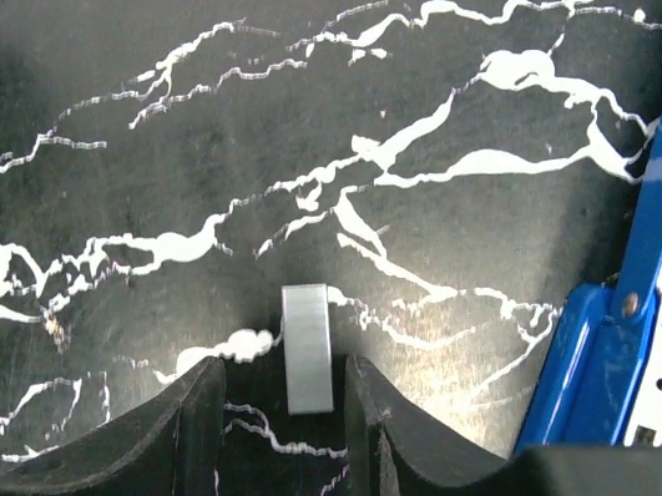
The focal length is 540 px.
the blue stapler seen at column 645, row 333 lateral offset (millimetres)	right 85
